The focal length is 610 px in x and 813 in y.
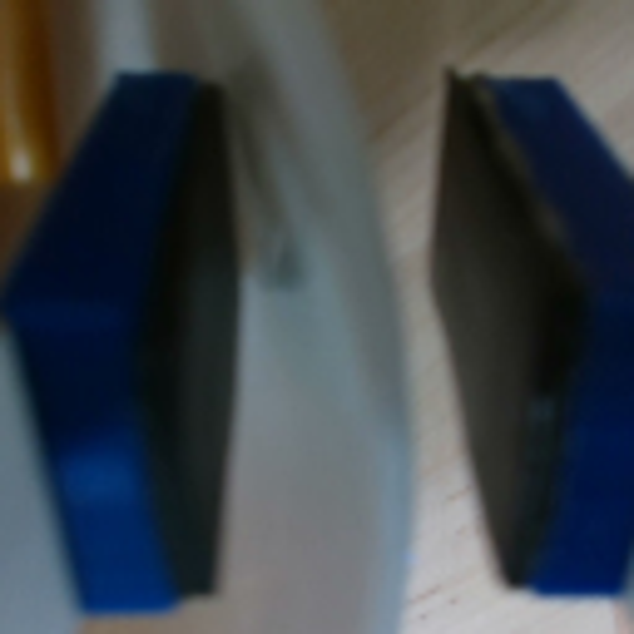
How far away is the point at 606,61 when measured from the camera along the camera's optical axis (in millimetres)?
88

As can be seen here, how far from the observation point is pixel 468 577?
13.1 centimetres

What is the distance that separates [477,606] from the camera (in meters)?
0.136

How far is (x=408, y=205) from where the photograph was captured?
0.307 feet

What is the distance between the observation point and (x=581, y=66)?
0.290ft

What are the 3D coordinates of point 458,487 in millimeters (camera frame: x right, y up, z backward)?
(27, -25, -118)

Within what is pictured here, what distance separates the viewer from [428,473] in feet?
0.380

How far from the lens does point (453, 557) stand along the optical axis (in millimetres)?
127

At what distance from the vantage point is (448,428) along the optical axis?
112 millimetres

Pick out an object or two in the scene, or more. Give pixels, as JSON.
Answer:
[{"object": "bowl", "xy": [299, 373]}]
